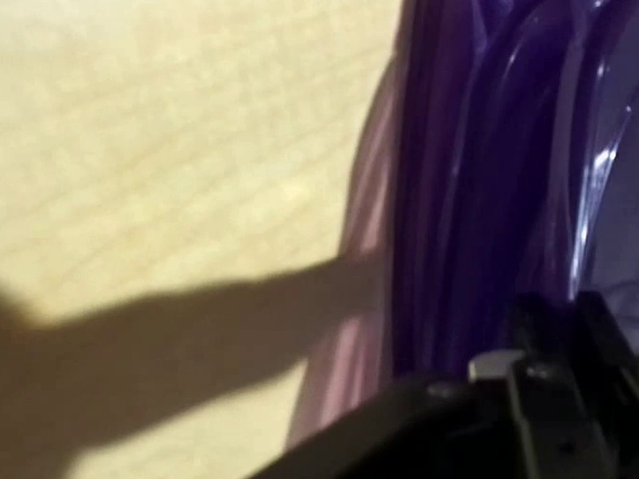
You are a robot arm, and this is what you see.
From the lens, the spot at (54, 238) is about 6.5 inches away.
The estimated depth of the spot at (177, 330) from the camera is 7.5 inches.
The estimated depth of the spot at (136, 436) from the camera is 7.8 inches.
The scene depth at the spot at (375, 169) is 8.1 inches.
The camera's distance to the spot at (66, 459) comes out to 7.4 inches.
